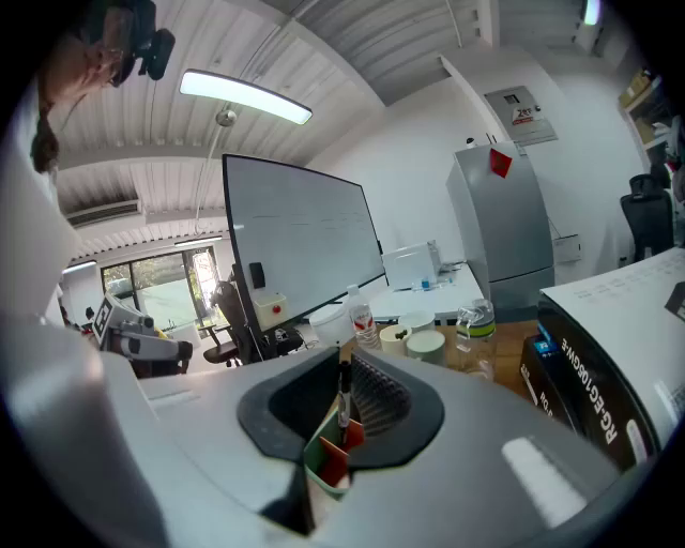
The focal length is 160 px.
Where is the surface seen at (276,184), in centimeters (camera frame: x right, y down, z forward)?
(-38.8, -50.0, 81.8)

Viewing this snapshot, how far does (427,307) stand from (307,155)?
3.059 metres

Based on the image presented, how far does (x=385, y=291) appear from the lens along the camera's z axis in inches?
45.27

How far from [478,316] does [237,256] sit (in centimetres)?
80.4

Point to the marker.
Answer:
(344, 396)

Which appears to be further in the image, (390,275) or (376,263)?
(376,263)

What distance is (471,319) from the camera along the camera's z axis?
20.2 cm

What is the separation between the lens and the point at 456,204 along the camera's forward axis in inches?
46.61

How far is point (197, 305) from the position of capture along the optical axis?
3.855 metres

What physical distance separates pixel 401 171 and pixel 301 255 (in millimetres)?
1580

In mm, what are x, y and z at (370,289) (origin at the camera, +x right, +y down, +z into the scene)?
(348, 233, 2093)

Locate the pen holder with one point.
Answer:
(316, 453)

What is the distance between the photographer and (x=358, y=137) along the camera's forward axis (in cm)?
185.5

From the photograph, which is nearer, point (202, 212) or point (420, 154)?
point (420, 154)

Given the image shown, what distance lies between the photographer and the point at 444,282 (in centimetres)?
81.9

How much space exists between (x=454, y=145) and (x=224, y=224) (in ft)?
18.431

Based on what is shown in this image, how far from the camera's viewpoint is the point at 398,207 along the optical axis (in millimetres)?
1740

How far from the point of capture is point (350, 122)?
1836 millimetres

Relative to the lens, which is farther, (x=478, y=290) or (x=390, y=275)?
(x=390, y=275)
